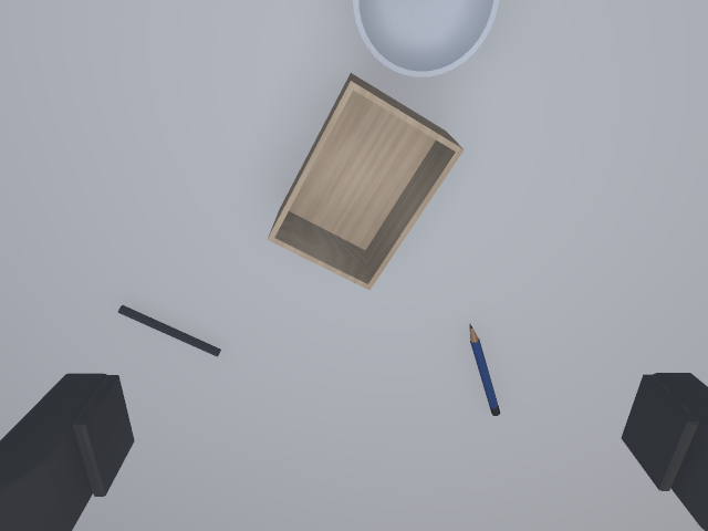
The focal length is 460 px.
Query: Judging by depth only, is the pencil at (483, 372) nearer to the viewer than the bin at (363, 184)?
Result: No.
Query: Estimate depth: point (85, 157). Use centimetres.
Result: ~29.9 cm.
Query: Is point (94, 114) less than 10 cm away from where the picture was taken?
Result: No.
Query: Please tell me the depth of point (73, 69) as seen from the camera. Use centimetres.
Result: ~27.6 cm.
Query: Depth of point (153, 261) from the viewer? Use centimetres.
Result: ~33.4 cm.
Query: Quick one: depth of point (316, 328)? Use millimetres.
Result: ~361 mm.
